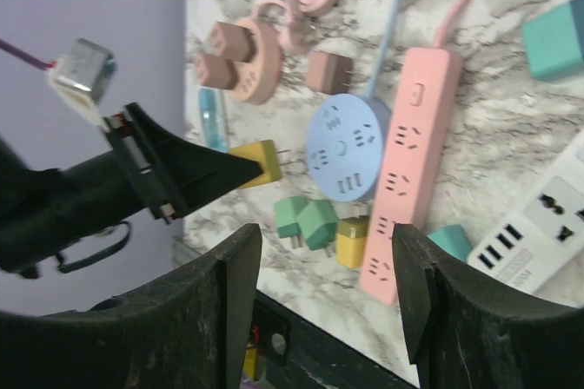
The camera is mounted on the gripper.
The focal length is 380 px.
1. aligned with the round blue socket at (348, 126) within 5 centimeters?
A: Yes B: No
B
2. How far left or right of the fingertips is the pink power strip at (433, 65)?
A: right: 8.0 centimeters B: left: 8.0 centimeters
A
3. How far must the end effector move forward until its tips are level with the round blue socket at (348, 126)?
A: 6.4 centimeters B: 19.8 centimeters C: 11.2 centimeters
B
4. How far away is the teal plug at (568, 41) from the hand's fingertips?
A: 20.2 centimeters B: 43.1 centimeters C: 9.4 centimeters
A
